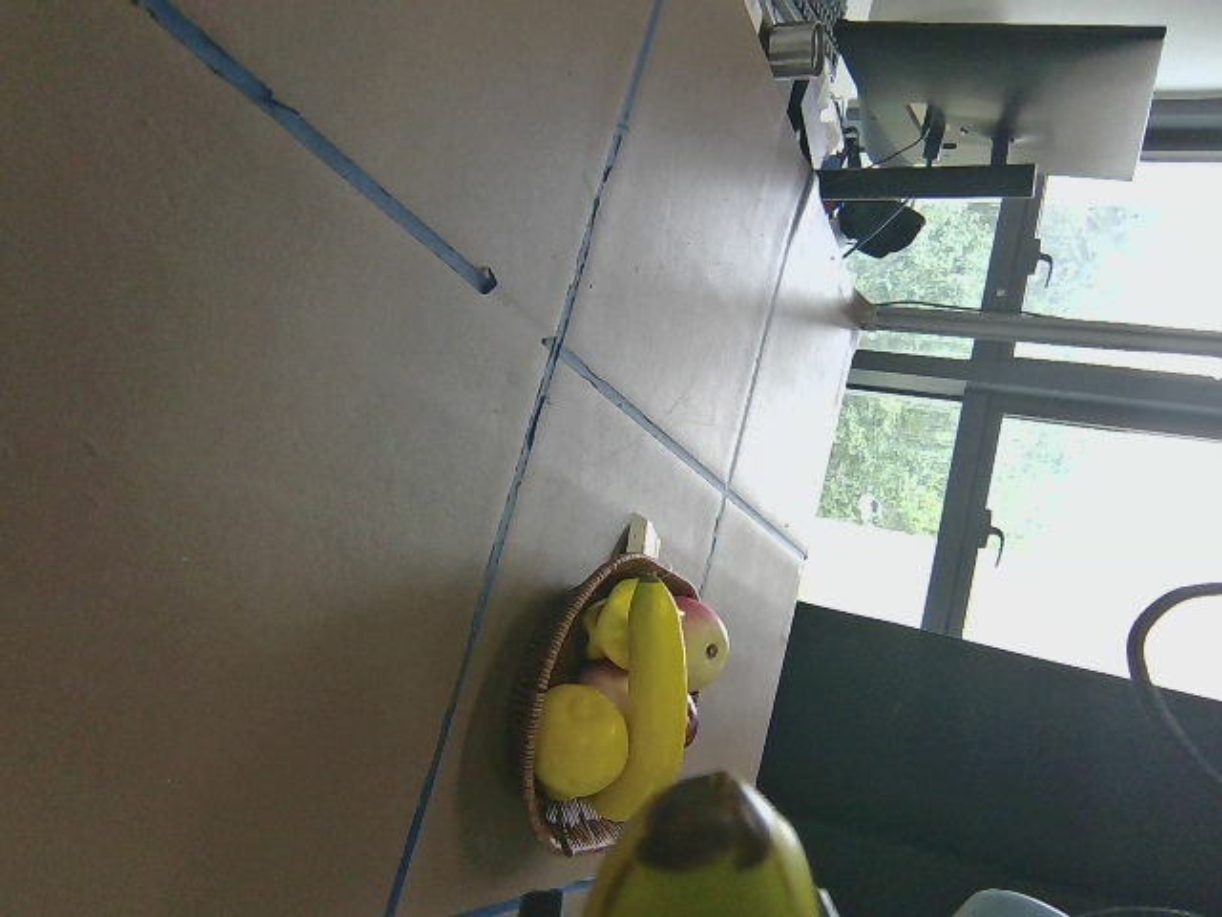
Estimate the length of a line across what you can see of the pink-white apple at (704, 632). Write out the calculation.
Real size ~ 6.9 cm
Endpoints: (700, 603), (711, 682)
Apparent size = sqrt((711 - 700)**2 + (682 - 603)**2) = 80 px
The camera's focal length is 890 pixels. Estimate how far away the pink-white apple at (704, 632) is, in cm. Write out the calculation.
Depth = focal length * real size / apparent size = 890 * 6.9 / 80 = 76.8 cm
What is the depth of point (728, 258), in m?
0.877
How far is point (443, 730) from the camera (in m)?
0.570
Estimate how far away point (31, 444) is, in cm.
31.8
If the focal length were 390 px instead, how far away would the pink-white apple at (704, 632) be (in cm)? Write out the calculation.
Depth = focal length * real size / apparent size = 390 * 6.9 / 80 = 33.6 cm
